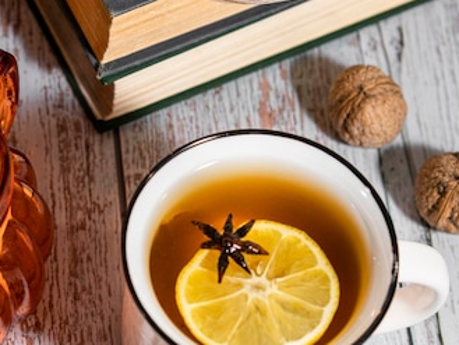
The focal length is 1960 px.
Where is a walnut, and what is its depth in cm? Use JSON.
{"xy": [366, 106], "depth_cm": 73.9}
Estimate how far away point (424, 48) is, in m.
0.78
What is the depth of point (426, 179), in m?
0.73
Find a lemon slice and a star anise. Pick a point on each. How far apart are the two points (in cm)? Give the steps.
Lemon slice: at (261, 296), depth ≈ 66.7 cm
Star anise: at (230, 243), depth ≈ 67.0 cm
Difference across the image ≈ 2.1 cm
Depth difference = 67.0 - 66.7 = 0.3 cm
Distance = sqrt(difference across the image^2 + depth difference^2) = sqrt(2.1^2 + 0.3^2) = 2.1 cm
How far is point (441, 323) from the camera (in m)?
0.72
